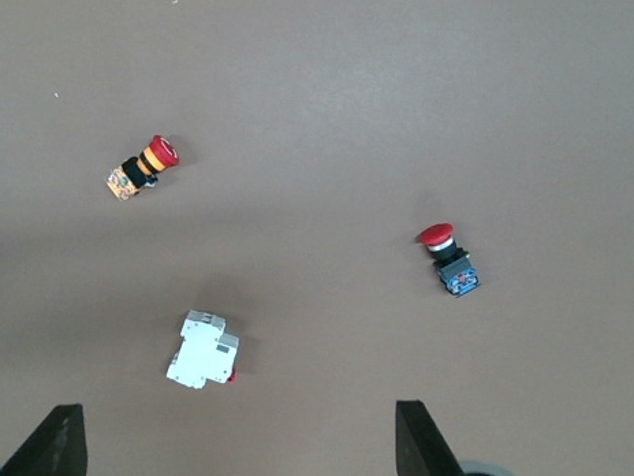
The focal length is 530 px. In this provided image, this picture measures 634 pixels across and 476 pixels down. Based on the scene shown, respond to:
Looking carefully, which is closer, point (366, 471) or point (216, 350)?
point (216, 350)

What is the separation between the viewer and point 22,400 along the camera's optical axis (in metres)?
0.616

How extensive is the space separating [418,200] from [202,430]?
0.375m

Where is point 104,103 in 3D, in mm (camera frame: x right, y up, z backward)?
(-235, 149, -563)

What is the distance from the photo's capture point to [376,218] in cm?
60.8

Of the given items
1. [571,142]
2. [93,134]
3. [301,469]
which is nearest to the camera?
[93,134]

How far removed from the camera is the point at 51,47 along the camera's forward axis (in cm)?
54.7

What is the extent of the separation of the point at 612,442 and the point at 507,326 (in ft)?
0.663

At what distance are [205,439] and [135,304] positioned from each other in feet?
0.616

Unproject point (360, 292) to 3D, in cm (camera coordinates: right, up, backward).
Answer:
(4.9, -6.2, -62.2)

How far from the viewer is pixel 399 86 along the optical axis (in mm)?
583

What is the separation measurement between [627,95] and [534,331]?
0.285 m

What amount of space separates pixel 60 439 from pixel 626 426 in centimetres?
72.1

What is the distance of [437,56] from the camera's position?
22.84 inches

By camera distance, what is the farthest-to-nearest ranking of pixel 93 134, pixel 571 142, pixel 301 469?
pixel 301 469 > pixel 571 142 > pixel 93 134

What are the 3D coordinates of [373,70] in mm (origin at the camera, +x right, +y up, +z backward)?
(61, 183, -578)

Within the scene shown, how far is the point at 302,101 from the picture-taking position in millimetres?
578

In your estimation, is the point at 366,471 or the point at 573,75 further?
the point at 366,471

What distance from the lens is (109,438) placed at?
63.3 cm

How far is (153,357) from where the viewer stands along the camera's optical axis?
61.9 cm

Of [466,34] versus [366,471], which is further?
[366,471]

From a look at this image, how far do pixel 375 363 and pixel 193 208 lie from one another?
0.919 feet

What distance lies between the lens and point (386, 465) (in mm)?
664
